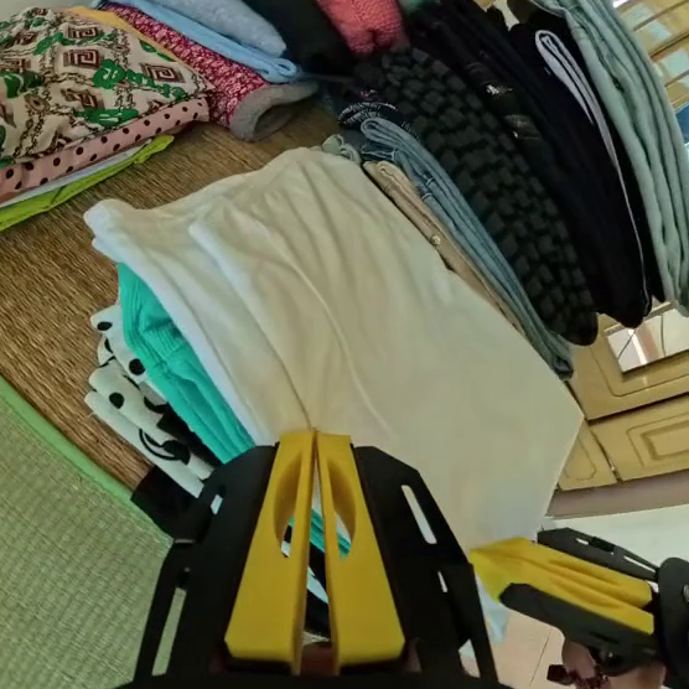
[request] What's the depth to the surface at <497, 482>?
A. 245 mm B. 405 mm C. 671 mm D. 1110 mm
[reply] A
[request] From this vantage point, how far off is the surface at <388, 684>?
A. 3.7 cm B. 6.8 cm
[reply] A
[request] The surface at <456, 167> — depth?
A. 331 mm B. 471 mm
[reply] A
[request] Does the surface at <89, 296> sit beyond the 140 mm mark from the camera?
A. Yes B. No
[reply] A
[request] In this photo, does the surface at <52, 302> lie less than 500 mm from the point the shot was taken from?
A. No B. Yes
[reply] B
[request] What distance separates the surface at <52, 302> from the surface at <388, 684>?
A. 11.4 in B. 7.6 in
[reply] A
